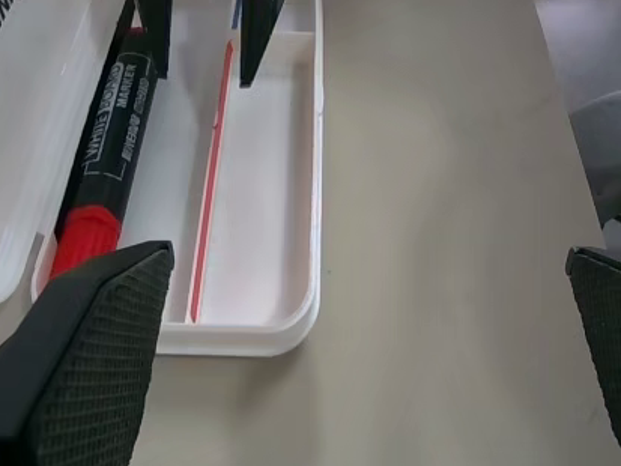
Question: Please report the distance between the lens and the thin red strip at [209, 181]. (in cm)
Answer: 21.0 cm

Question: Any idea how far the thin red strip at [209, 181] is from point [75, 108]? (in cm)
Answer: 5.6 cm

Question: What's the distance to point [364, 361] from the camera position? (in cm)
Answer: 18.2 cm

Question: Are the camera and point [75, 108] separated by more than 9 cm? True or false?
Answer: True

Question: Does the camera see point [514, 24] at a greater distance than point [206, 355]? True or false?
Answer: True

Question: Which one's nearer, point [29, 326] or point [233, 244]?
Answer: Point [29, 326]

